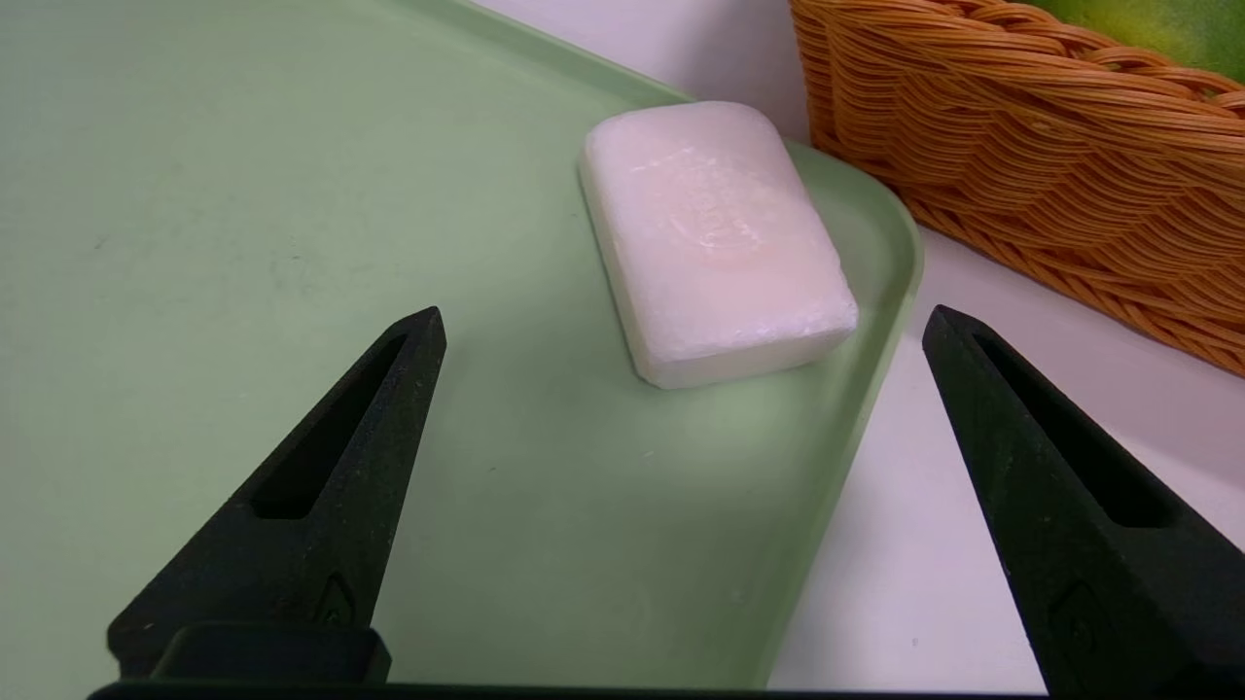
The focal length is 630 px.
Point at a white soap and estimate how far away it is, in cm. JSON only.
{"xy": [732, 295], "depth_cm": 16.3}
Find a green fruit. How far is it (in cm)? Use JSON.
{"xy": [1191, 30], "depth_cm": 16.8}
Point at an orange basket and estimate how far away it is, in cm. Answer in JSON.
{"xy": [1052, 144], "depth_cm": 15.2}
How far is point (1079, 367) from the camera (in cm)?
19.8
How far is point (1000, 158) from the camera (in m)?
0.166
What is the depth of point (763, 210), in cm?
17.4
